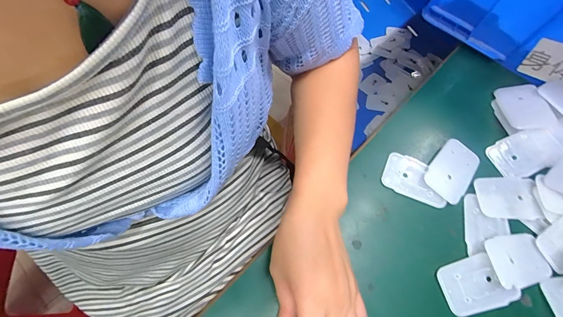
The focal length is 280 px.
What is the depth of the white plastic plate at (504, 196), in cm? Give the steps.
Edge pixels: (474, 181), (542, 216)
True size ≈ 8.0 cm
Size in pixels = √((542 − 474)² + (216 − 181)²) = 76 px
Depth = focal length × true size ÷ size in pixels = 280 × 8.0 ÷ 76 = 29.5 cm
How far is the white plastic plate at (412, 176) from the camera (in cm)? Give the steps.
Edge pixels: (381, 177), (447, 203)
True size ≈ 7.7 cm
Size in pixels = √((447 − 381)² + (203 − 177)²) = 71 px
Depth = focal length × true size ÷ size in pixels = 280 × 7.7 ÷ 71 = 30.4 cm
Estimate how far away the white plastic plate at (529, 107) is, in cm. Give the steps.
Edge pixels: (493, 92), (557, 120)
True size ≈ 8.2 cm
Size in pixels = √((557 − 493)² + (120 − 92)²) = 70 px
Depth = focal length × true size ÷ size in pixels = 280 × 8.2 ÷ 70 = 32.8 cm
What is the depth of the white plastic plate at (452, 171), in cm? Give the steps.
Edge pixels: (470, 149), (436, 193)
True size ≈ 6.0 cm
Size in pixels = √((470 − 436)² + (193 − 149)²) = 56 px
Depth = focal length × true size ÷ size in pixels = 280 × 6.0 ÷ 56 = 30.0 cm
